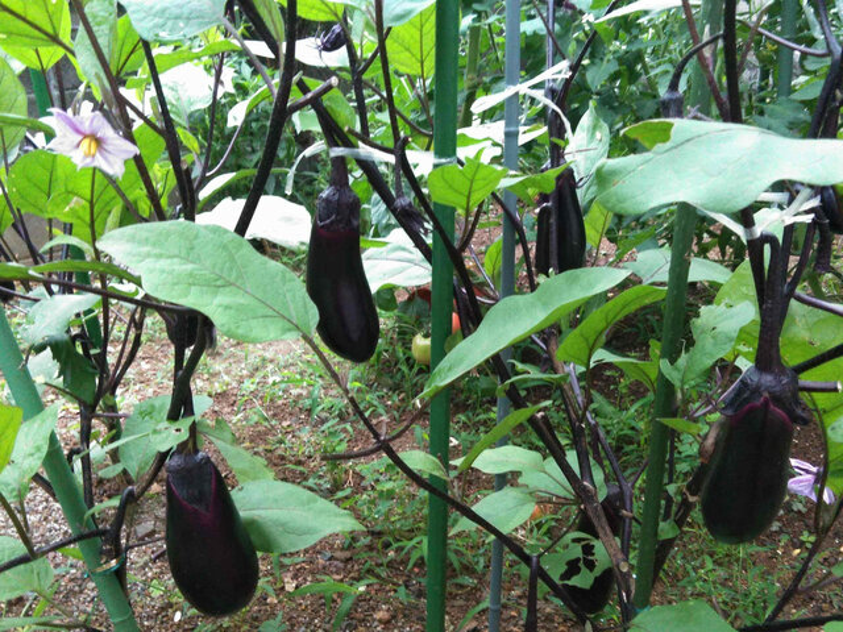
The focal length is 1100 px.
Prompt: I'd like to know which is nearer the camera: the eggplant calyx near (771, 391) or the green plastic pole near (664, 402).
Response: The eggplant calyx

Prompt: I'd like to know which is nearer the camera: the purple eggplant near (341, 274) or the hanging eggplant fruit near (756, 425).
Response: The hanging eggplant fruit

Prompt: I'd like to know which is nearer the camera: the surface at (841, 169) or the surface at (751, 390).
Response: The surface at (841, 169)

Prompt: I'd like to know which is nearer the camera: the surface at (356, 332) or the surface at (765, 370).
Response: The surface at (765, 370)

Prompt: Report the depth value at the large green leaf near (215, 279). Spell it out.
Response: Seventy-five centimetres

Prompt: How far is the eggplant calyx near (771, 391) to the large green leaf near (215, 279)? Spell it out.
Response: Thirty-eight centimetres

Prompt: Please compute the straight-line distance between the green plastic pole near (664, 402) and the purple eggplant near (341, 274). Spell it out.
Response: Twenty-nine centimetres

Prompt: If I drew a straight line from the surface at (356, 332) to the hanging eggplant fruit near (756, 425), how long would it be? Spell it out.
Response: Thirty-three centimetres

